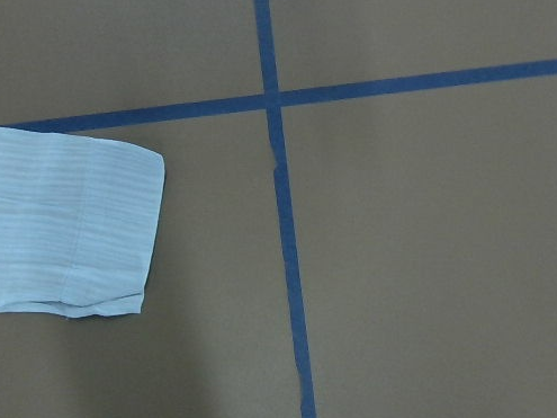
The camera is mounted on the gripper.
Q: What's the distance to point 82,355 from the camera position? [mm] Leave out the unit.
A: 343
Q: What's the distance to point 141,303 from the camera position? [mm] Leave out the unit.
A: 342
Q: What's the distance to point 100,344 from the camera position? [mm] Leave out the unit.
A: 343
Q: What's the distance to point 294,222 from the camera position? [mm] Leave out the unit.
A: 347
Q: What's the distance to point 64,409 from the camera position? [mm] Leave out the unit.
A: 343
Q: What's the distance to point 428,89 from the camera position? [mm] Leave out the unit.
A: 348
